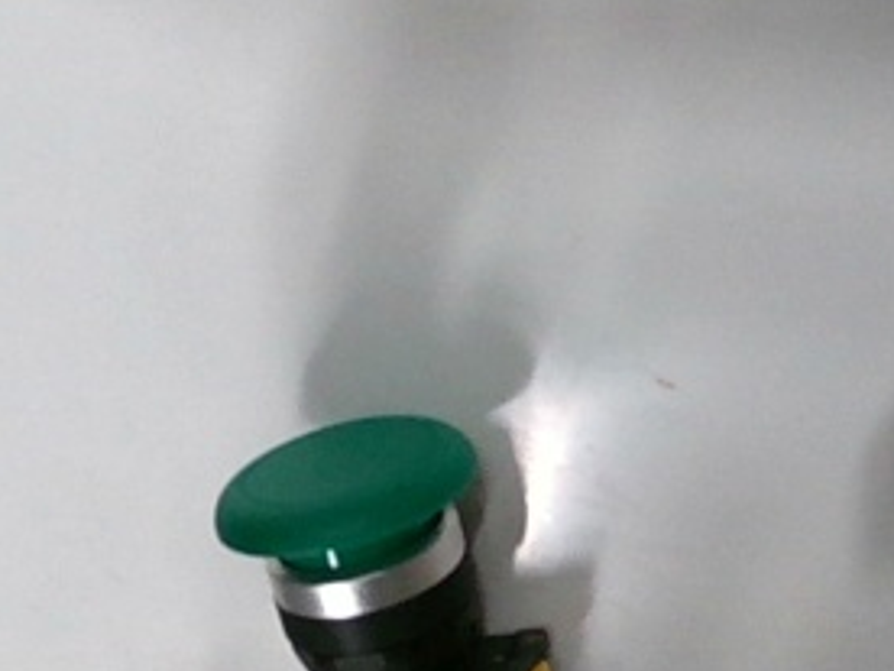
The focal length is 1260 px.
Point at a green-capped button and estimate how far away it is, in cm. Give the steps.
Pixel: (344, 497)
Edge pixels: (217, 532), (475, 467)
Apparent size = √((475 − 217)² + (532 − 467)²) = 266 px
True size ≈ 4.1 cm
Depth = focal length × true size / apparent size = 1260 × 4.1 / 266 = 19.4 cm
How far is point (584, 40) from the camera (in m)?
0.200
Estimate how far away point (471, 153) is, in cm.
20.8
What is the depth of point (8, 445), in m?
0.224
